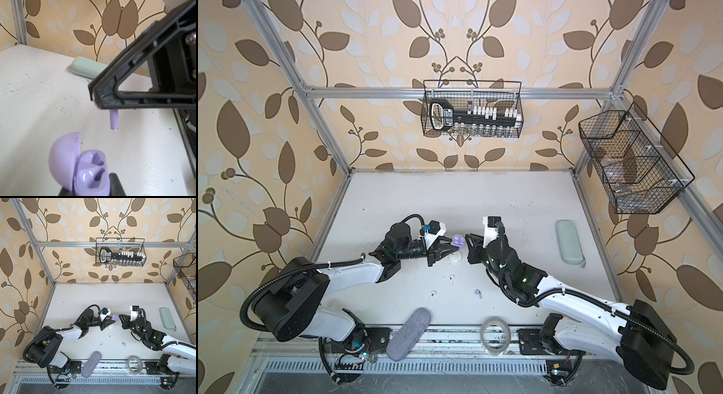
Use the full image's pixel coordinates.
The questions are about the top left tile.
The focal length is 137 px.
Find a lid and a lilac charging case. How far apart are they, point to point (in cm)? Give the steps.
Lid: at (64, 161), depth: about 8.1 cm
Lilac charging case: at (91, 178), depth: about 8.0 cm
Difference in the image plane: about 1.8 cm
Depth difference = 8.1 - 8.0 = 0.1 cm
Straight-line distance = sqrt(difference in the image plane^2 + depth difference^2) = sqrt(1.8^2 + 0.1^2) = 1.8 cm
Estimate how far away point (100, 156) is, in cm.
9.3
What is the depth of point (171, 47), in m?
0.096
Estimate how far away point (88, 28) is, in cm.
62.7
